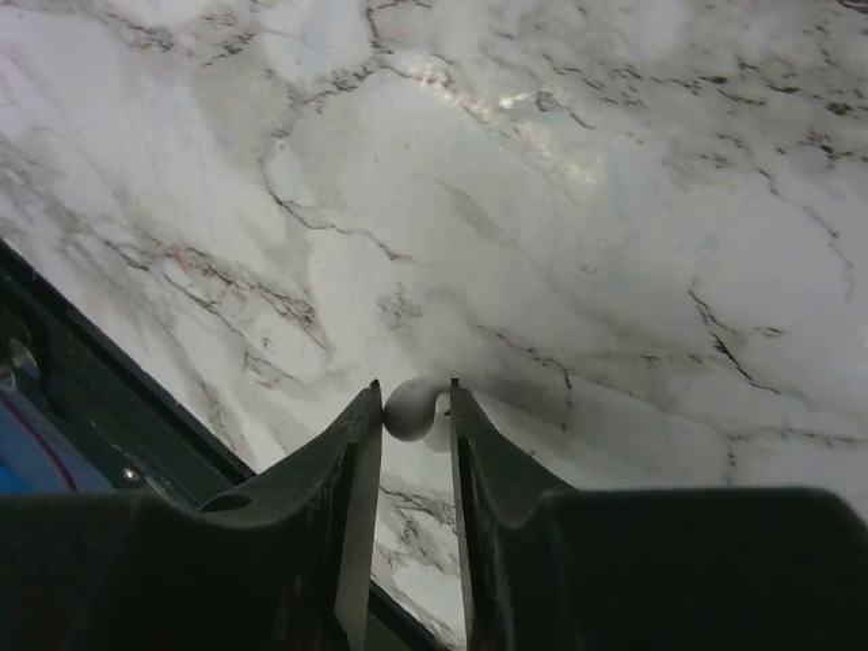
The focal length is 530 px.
left or right for the marble
(1) right
(2) left
=> (1)
Please estimate how far the marble lies ahead of the gripper tips along its pointing axis.
=> 0.6 inches.
